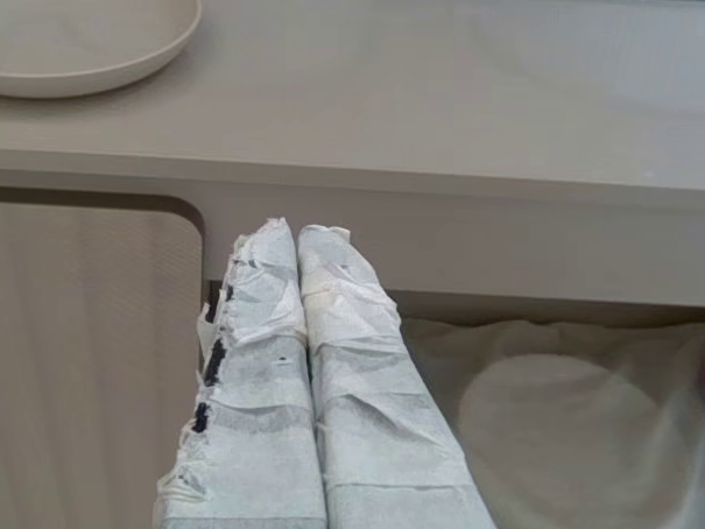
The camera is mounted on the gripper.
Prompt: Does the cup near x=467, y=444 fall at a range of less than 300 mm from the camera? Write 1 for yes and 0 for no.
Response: Not visible.

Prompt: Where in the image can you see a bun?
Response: No bun in view.

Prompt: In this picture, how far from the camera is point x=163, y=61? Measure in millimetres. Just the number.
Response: 473

